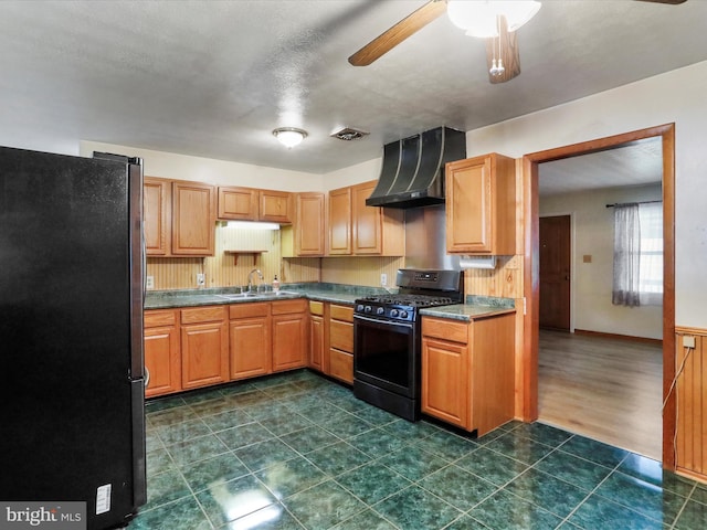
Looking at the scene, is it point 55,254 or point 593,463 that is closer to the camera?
point 55,254

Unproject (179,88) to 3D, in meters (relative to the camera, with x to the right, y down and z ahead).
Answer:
(-1.20, -1.21, 2.64)

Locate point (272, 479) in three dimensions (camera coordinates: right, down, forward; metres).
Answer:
(-0.50, 1.31, 2.35)

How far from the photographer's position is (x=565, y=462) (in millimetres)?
2525

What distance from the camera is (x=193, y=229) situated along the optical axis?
4121 millimetres

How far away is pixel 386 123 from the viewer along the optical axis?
132 inches

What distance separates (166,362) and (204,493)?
68.6 inches

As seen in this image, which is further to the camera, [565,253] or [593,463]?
[565,253]

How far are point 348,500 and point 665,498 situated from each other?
176 centimetres

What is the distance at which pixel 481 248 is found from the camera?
10.00 feet

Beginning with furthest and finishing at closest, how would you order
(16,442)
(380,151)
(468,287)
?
(380,151) → (468,287) → (16,442)

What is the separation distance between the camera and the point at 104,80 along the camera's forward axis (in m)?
2.50

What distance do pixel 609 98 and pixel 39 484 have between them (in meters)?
3.94

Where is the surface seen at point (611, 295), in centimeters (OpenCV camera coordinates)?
(437, 51, 650)

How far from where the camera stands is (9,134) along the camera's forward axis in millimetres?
3588

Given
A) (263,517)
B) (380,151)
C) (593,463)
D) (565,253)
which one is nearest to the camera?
(263,517)

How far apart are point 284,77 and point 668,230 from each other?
2621 millimetres

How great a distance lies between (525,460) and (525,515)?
0.59 m

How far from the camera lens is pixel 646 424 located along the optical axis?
10.2 feet

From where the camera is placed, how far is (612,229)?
6.47 m

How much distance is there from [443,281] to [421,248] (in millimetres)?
465

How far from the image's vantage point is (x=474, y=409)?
2822 millimetres

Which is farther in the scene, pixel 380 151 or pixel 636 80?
pixel 380 151
